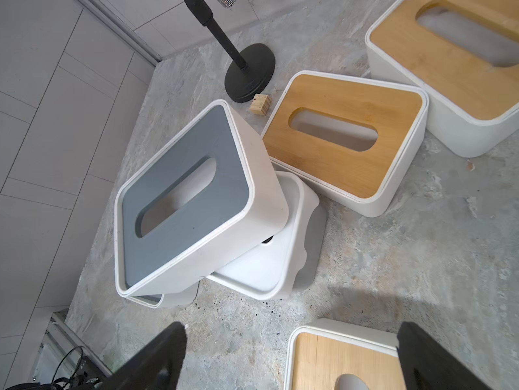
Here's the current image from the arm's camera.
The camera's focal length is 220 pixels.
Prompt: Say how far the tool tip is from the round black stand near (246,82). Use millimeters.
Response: 441 mm.

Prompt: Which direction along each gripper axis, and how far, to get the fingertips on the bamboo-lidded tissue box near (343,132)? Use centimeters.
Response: Right 6.2 cm, then up 4.5 cm, then forward 21.7 cm.

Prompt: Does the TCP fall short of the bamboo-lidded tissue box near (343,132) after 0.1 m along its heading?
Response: Yes.

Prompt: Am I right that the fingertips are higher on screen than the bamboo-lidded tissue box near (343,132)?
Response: No.

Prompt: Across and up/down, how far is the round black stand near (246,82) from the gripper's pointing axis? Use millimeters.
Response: Left 93 mm, then up 101 mm.

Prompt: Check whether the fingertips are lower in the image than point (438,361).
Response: No.

